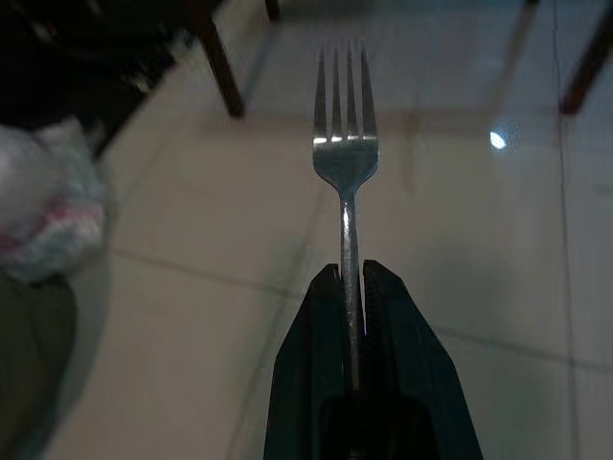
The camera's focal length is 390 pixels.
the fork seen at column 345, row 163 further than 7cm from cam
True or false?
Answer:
True
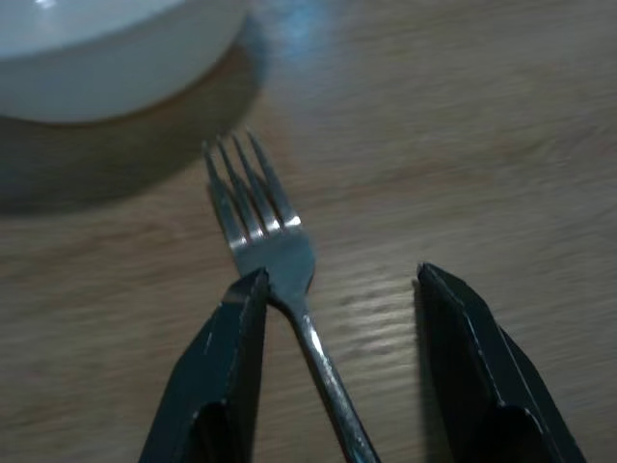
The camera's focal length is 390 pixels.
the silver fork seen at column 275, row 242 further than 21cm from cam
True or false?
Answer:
False
